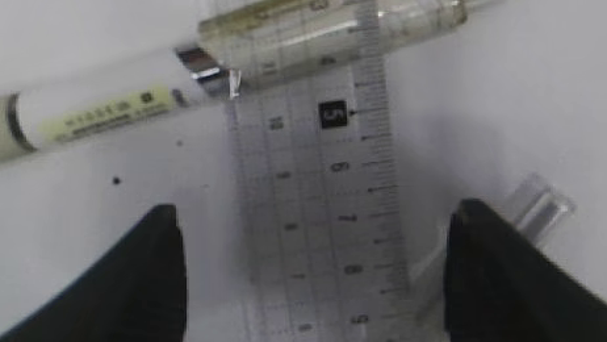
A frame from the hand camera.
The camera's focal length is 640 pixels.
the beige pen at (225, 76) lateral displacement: Left 16 mm.
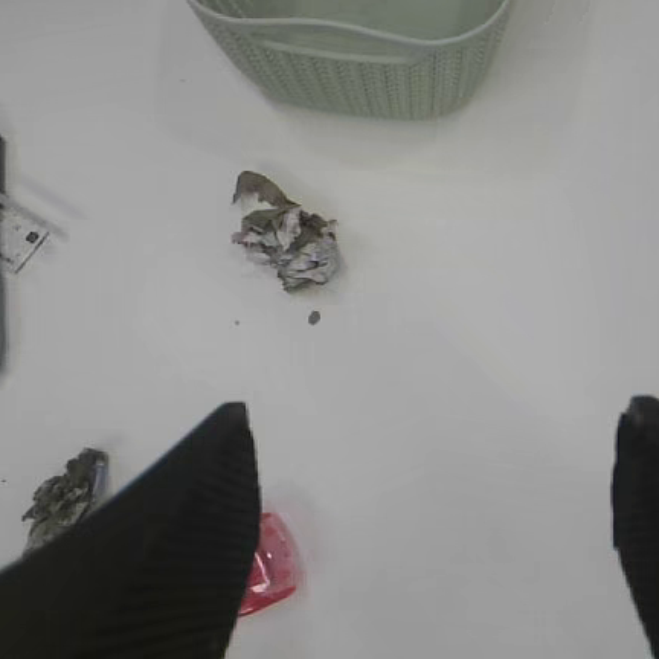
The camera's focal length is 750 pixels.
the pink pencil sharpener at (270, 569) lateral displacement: Left 67 mm.
